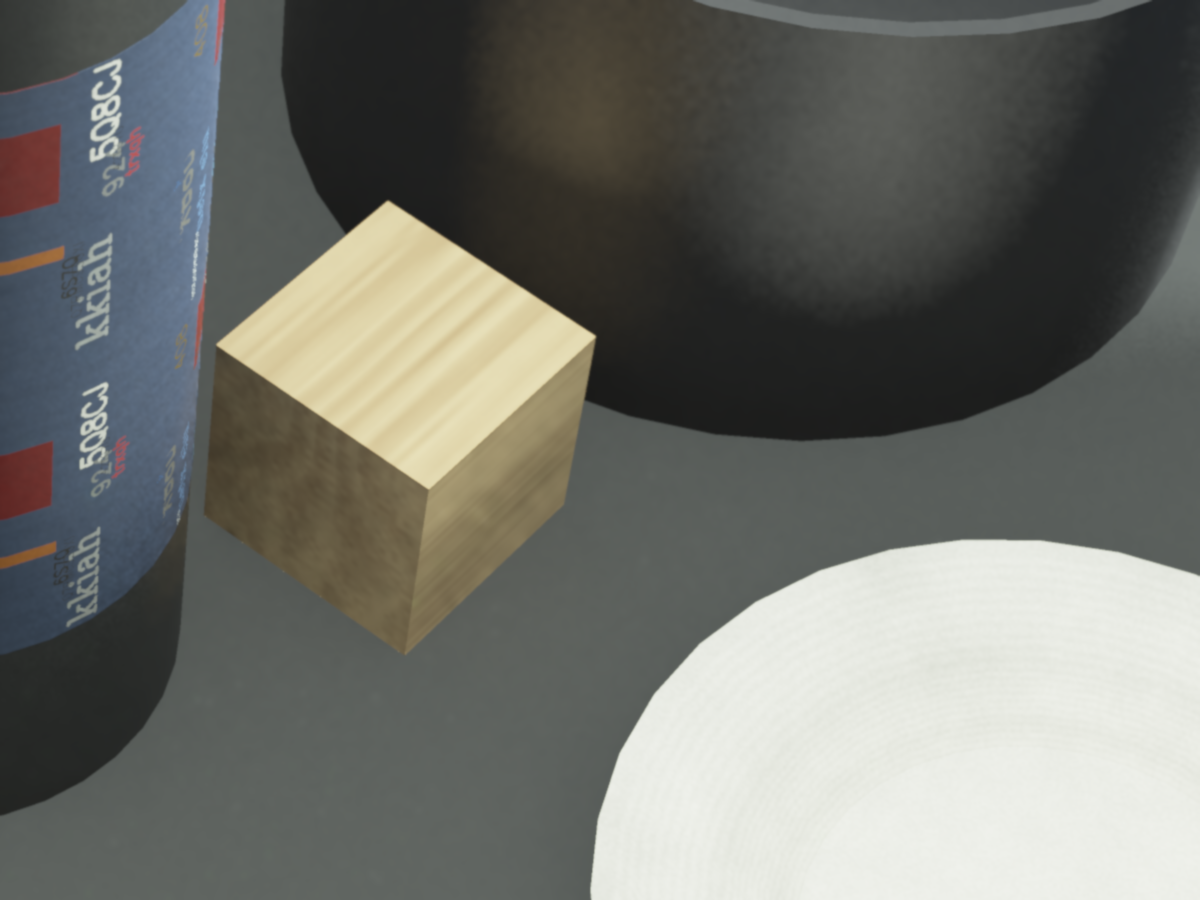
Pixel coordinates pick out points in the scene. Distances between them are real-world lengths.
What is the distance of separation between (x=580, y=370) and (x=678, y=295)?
2.6cm

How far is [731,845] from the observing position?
1.819 ft

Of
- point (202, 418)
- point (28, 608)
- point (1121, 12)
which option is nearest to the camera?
point (28, 608)

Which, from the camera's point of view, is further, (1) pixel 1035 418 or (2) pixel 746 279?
(1) pixel 1035 418

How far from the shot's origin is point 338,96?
0.62 m

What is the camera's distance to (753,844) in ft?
1.83

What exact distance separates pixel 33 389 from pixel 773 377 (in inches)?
6.30

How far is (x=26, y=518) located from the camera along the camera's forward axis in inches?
19.79

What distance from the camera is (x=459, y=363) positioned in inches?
22.34

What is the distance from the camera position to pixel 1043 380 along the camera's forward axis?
63.3cm

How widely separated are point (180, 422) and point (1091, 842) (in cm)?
15.5

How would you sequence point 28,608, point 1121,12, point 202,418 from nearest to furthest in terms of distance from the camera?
1. point 28,608
2. point 1121,12
3. point 202,418

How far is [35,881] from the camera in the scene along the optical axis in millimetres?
548

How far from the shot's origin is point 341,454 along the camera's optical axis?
560 millimetres

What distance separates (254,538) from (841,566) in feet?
0.30

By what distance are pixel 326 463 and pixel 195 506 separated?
0.131ft

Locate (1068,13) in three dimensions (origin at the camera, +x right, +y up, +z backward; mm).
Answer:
(69, 64, -554)

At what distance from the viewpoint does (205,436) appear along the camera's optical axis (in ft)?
1.99

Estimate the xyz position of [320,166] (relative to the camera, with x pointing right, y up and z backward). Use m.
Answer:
(-0.047, 0.048, -0.637)

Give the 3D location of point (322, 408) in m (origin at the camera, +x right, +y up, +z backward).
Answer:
(-0.041, 0.006, -0.558)

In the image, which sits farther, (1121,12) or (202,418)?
(202,418)
